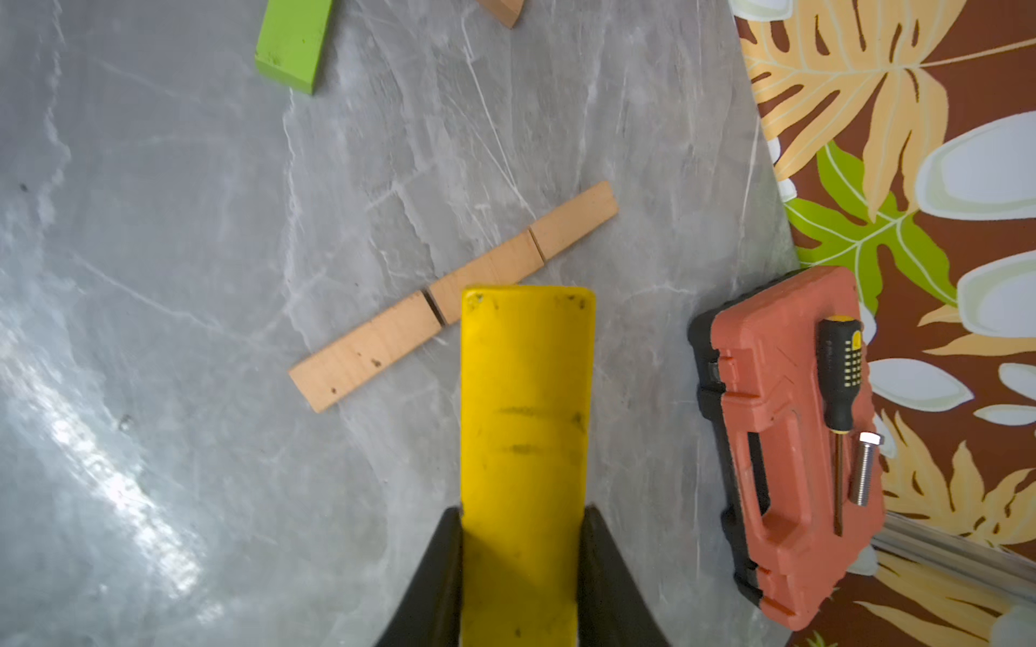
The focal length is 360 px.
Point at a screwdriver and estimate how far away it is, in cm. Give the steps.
Pixel: (839, 338)
Opposite edges: (840, 316), (840, 536)
Span in the image = 536 - 316 = 220 px
Physical span ≈ 19.3 cm
Distance = focal length · physical span / span in the image = 360 · 19.3 / 220 = 31.6 cm
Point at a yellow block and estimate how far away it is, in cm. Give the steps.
Pixel: (526, 329)
Opposite edges: (461, 466), (585, 466)
Span in the image = 585 - 461 = 124 px
Physical span ≈ 2.8 cm
Distance = focal length · physical span / span in the image = 360 · 2.8 / 124 = 8.1 cm
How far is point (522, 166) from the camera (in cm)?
24.9
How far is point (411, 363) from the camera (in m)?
0.216
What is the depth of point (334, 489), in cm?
19.8
